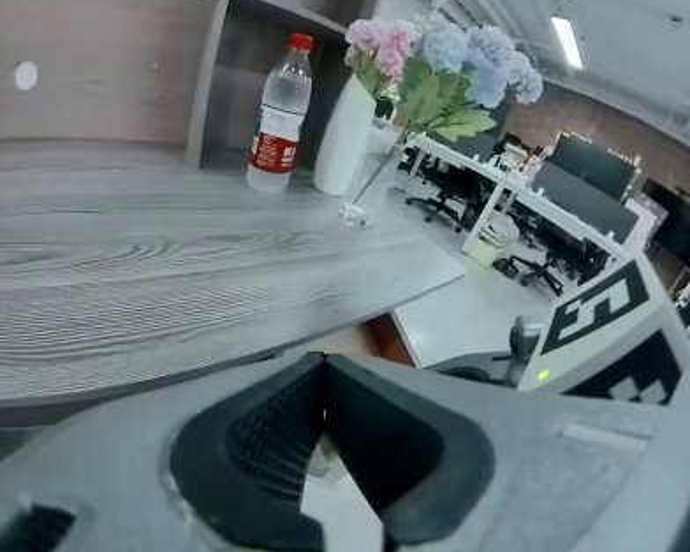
How far from the camera would you say point (261, 261) is?
A) 447 mm
B) 780 mm
C) 146 mm
D) 256 mm
Answer: D
Depth of point (558, 145) from the viewer?
A) 3086 mm
B) 859 mm
C) 454 mm
D) 1629 mm
Answer: D
What's the z-distance of point (335, 361) from the camera?
A) 63 mm
B) 111 mm
Answer: B
Find the distance between point (301, 268) and point (201, 394).
A) 204 mm
B) 296 mm
C) 622 mm
D) 429 mm
Answer: A
Compute the depth of point (201, 394) in camera coordinates.
A) 71 mm
B) 149 mm
C) 312 mm
D) 655 mm
Answer: A
